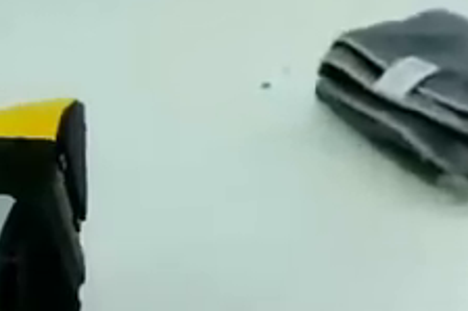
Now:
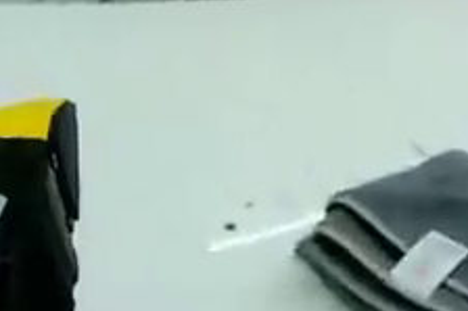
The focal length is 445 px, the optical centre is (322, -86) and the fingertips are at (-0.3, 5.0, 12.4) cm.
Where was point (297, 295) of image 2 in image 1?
[316, 125]
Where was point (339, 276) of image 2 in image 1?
[341, 96]
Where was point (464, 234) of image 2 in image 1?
[438, 59]
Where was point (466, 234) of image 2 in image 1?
[440, 59]
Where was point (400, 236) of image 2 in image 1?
[384, 60]
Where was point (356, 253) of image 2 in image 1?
[351, 73]
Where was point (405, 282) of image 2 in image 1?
[386, 89]
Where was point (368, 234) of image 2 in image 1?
[360, 59]
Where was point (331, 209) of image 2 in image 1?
[334, 47]
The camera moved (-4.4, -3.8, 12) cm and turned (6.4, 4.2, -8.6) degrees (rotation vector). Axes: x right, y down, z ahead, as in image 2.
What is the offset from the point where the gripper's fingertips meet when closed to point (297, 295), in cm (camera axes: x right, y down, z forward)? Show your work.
In image 1: (316, 125)
Lens distortion: too large to triangulate
Depth: about 22.0 cm
Right of the camera: about -1.7 cm
Down from the camera: about 26.2 cm
Offset = (right, down, depth) - fingertips = (-1.7, 26.2, 22.0) - (-0.3, 5.0, 12.4) = (-1.4, 21.2, 9.6) cm
Between the fingers? no
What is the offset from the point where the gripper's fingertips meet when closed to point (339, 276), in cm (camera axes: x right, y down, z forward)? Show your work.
In image 1: (341, 96)
Lens distortion: too large to triangulate
Depth: about 21.0 cm
Right of the camera: about 1.1 cm
Down from the camera: about 22.8 cm
Offset = (right, down, depth) - fingertips = (1.1, 22.8, 21.0) - (-0.3, 5.0, 12.4) = (1.4, 17.8, 8.6) cm
Between the fingers? no
